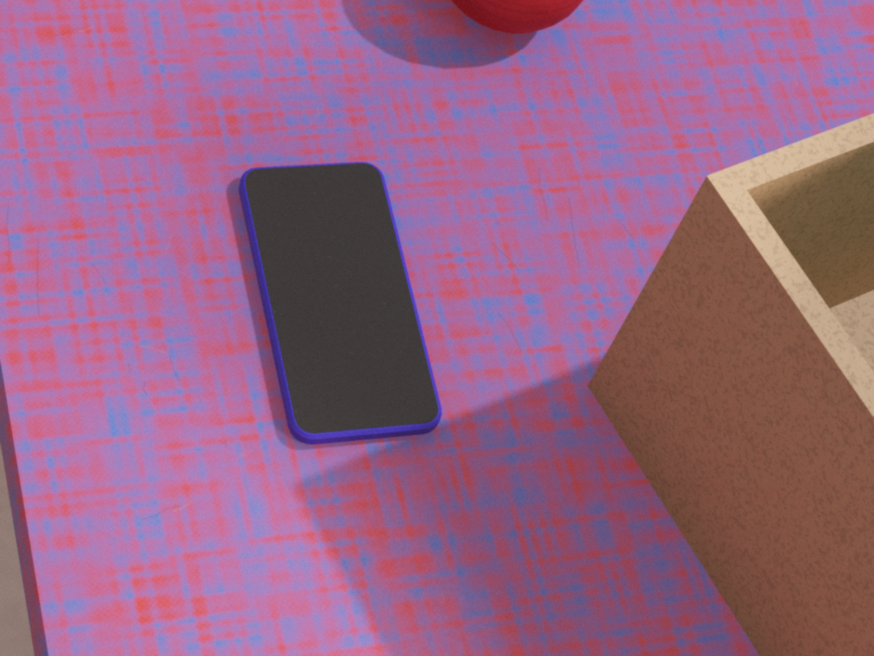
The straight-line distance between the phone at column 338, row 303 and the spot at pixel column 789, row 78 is 11.6 in.
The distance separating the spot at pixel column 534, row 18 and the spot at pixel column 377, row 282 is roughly 6.5 in.
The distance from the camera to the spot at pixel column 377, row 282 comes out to 39.7 in.
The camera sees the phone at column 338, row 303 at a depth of 39.3 in.
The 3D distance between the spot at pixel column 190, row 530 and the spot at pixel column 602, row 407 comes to 8.0 in.
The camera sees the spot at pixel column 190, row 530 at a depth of 36.7 in.
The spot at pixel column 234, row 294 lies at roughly 39.3 in from the camera.
